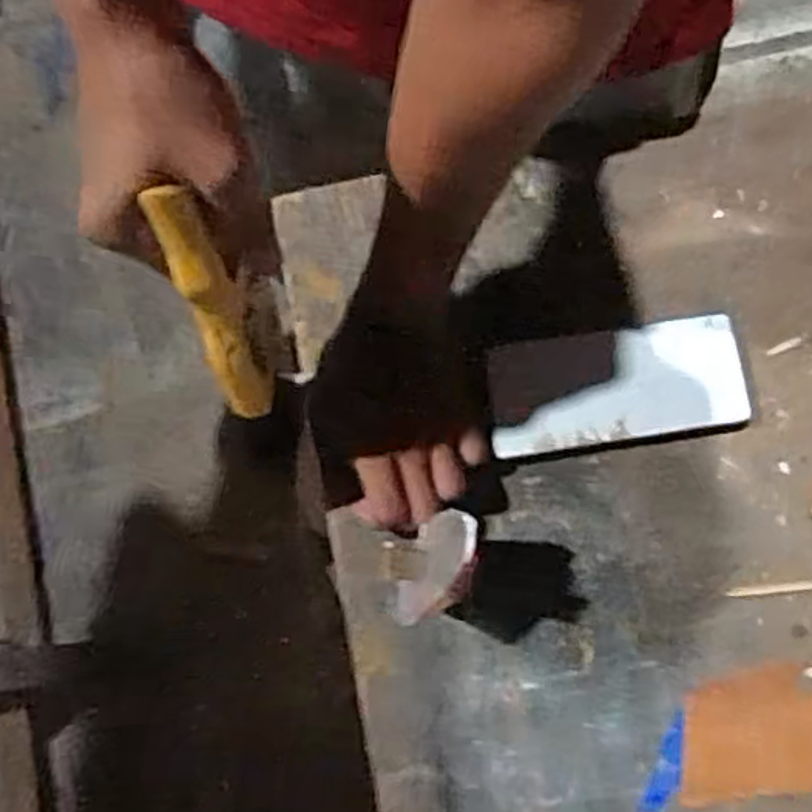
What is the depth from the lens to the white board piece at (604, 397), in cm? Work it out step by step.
Edge pixels: (490, 407), (745, 365)
True span across the line of sight ~ 17.1 cm
Span in pixels = sqrt((745 - 490)**2 + (407 - 365)**2) = 258 px
Focal length ~ 870 px
Distance from the camera = focal length * true span / span in pixels = 870 * 17.1 / 258 = 57.7 cm
